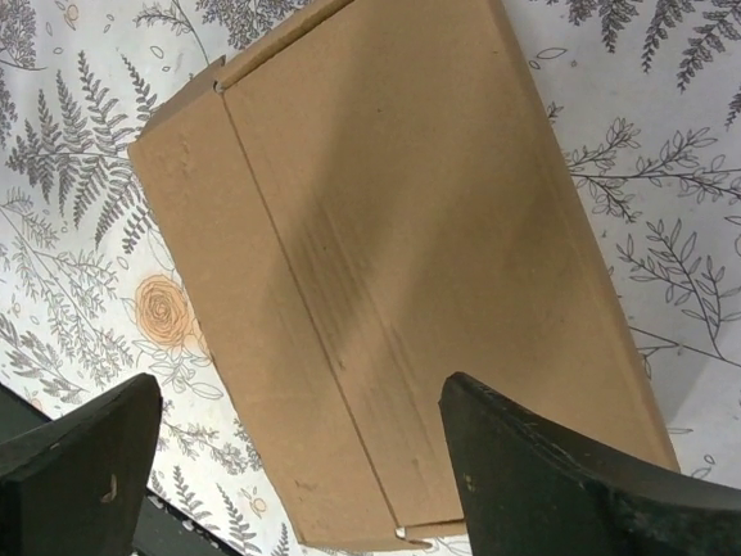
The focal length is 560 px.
Input: Is the floral-patterned table cover at pixel column 0, row 93 leftward or rightward of the gripper?
Output: Left
Input: Is the box at pixel column 348, row 161 leftward or rightward of the gripper?
Output: Right
Input: Given the gripper's current pointing direction, how far ahead of the fingertips is the floral-patterned table cover at pixel column 0, row 93, in mm?
Output: 220 millimeters
Input: Along the approach direction, how far must the gripper still advance to reach the box at pixel column 348, row 161, in mm?
Output: 72 millimeters
